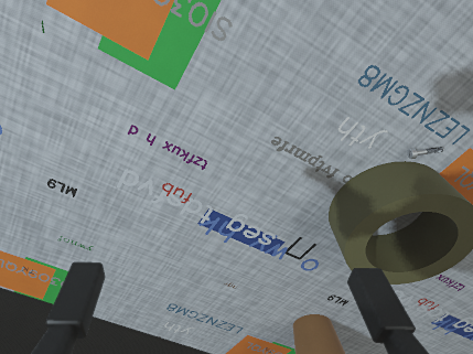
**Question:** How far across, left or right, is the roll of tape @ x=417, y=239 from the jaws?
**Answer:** 20.3 cm right.

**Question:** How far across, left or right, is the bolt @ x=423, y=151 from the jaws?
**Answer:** 18.2 cm right.

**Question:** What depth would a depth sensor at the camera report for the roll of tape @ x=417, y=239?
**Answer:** 30.8 cm.

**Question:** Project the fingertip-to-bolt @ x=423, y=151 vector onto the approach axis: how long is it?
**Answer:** 16.4 cm.

